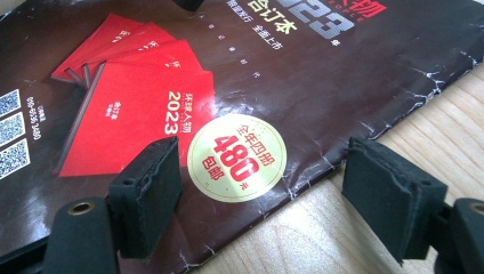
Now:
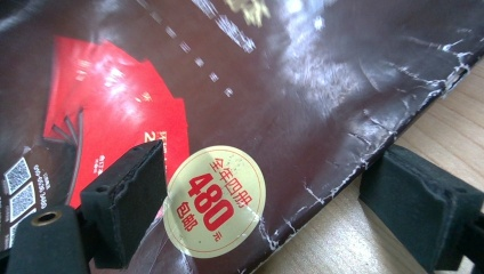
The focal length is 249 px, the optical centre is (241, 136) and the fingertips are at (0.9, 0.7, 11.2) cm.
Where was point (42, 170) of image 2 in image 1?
[37, 103]
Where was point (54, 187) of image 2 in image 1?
[50, 121]
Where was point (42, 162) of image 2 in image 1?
[40, 96]
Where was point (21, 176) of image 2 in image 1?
[8, 105]
